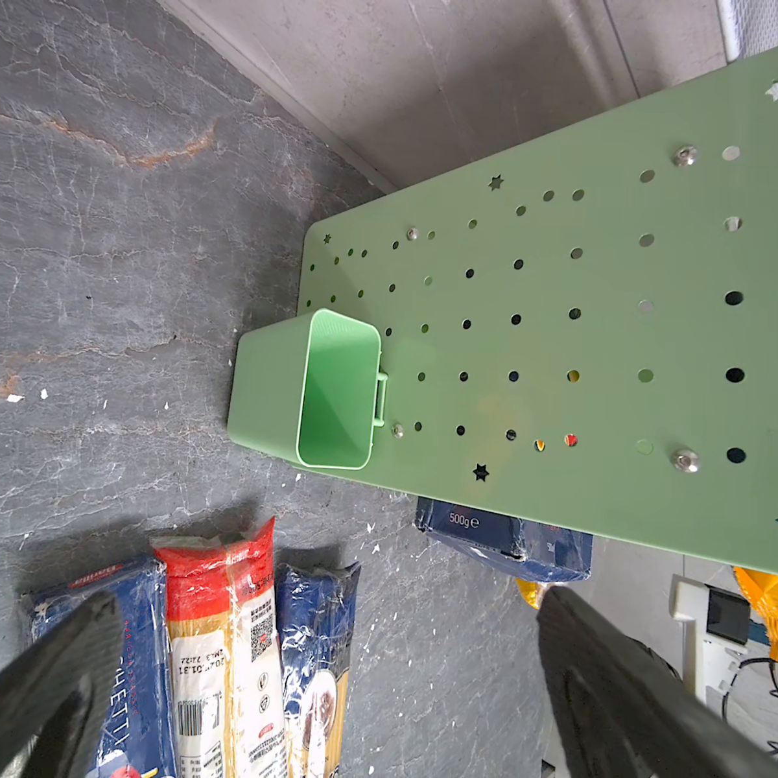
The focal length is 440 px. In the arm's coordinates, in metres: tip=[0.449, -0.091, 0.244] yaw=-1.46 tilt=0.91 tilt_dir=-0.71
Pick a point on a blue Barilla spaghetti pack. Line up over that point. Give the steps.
Blue Barilla spaghetti pack: pixel (136, 741)
Going straight down, the gripper lands at: (65, 493)
Offset right in the image ≈ 0.036 m
Offset up in the image ≈ -0.131 m
Image right, in the arm's axes = (cos(yaw), sin(yaw)) = (cos(-1.46), sin(-1.46)) = (0.111, -0.994)
Image up, in the arm's axes = (-sin(yaw), cos(yaw)) = (0.994, 0.111)
Move = offset right × image right + offset up × image up = 0.036 × (0.111, -0.994) + (-0.131) × (0.994, 0.111) = (-0.126, -0.050) m
Target = tip + move = (0.449, -0.091) + (-0.126, -0.050) = (0.323, -0.141) m
Distance to move = √((-0.126)² + (-0.050)²) = 0.136 m
Lined up before the move (within 0.02 m)? 0.136 ≥ 0.02, so no
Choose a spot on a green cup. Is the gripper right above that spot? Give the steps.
Green cup: pixel (330, 423)
Going straight down, the gripper lands at: (65, 493)
Offset right in the image ≈ 0.154 m
Offset up in the image ≈ 0.038 m
Image right, in the arm's axes = (cos(yaw), sin(yaw)) = (cos(-1.46), sin(-1.46)) = (0.111, -0.994)
Image up, in the arm's axes = (-sin(yaw), cos(yaw)) = (0.994, 0.111)
Move = offset right × image right + offset up × image up = 0.154 × (0.111, -0.994) + 0.038 × (0.994, 0.111) = (0.055, -0.149) m
Target = tip + move = (0.449, -0.091) + (0.055, -0.149) = (0.504, -0.240) m
Distance to move = √(0.055² + (-0.149)²) = 0.159 m
Lined up (within 0.02 m)? 0.159 ≥ 0.02, so no
